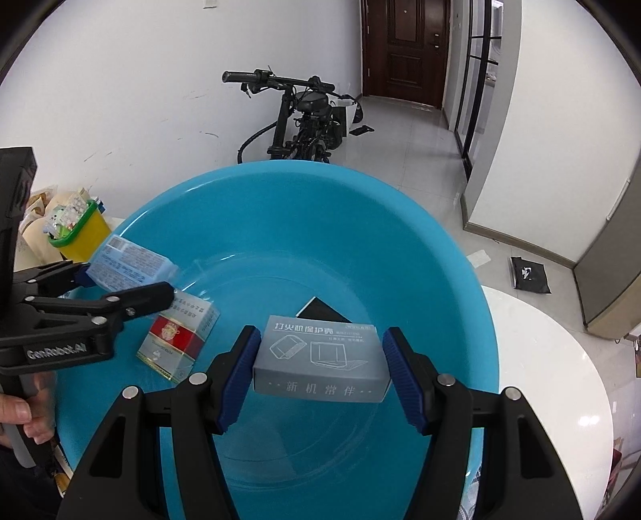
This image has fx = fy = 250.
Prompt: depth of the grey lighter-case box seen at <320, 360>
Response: 0.104 metres

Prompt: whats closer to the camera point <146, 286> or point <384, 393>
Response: Point <384, 393>

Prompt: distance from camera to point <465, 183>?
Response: 1.570 metres

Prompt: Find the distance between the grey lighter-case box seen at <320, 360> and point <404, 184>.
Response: 1.690 metres

